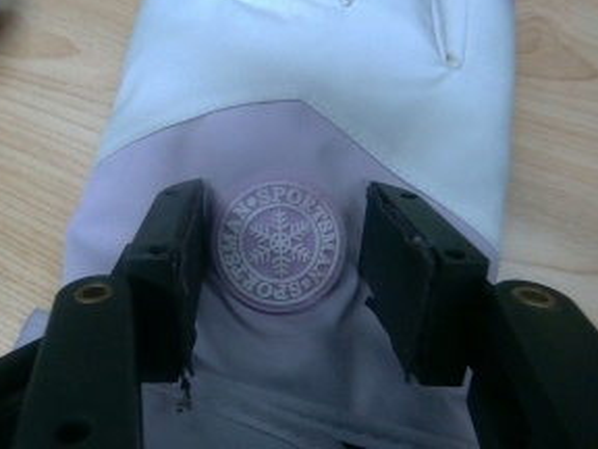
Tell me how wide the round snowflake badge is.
2.8 centimeters.

